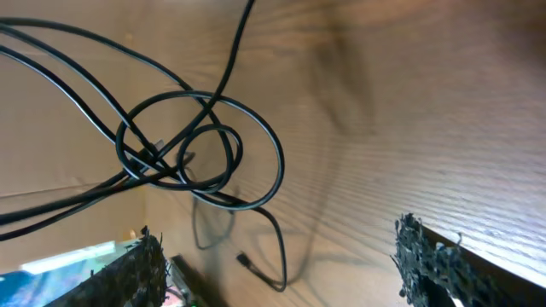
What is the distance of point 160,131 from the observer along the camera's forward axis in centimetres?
67.1

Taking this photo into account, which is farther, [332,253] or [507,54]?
[332,253]

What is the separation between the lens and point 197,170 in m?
0.499

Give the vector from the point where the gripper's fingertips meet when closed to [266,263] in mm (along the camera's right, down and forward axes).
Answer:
(-5, 101, 245)

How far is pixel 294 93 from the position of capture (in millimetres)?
268

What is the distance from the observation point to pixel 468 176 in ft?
0.512

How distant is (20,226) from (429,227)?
101.2 centimetres

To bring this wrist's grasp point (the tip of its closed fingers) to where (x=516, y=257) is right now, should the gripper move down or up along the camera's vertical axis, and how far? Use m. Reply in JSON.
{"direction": "down", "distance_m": 0.020}

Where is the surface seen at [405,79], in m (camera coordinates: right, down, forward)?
(0.088, -0.047, 0.180)

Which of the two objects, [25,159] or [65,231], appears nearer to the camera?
[25,159]

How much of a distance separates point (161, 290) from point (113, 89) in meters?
0.925

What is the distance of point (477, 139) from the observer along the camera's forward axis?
0.496 feet

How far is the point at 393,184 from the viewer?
0.194 metres

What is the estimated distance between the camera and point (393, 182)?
0.194 meters

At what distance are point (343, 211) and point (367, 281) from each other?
5.7cm

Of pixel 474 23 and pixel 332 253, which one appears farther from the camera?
pixel 332 253

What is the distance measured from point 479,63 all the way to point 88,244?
3.447 ft

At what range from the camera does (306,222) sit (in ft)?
0.896

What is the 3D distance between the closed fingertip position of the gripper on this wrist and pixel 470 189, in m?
0.130

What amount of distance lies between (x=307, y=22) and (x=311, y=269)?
0.766 ft

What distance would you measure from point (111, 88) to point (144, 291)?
93.4 cm

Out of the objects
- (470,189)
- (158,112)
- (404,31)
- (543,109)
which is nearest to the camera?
(543,109)

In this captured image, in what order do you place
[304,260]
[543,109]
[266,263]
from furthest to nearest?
[266,263] → [304,260] → [543,109]

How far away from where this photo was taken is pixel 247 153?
35.0 cm

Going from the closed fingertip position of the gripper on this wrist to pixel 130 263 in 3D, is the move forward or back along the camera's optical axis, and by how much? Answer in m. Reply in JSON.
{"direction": "back", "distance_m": 0.019}

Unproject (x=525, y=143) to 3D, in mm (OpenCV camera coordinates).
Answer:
(126, -4, 135)

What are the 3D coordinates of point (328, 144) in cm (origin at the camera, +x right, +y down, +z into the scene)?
(5.0, -0.7, 24.0)
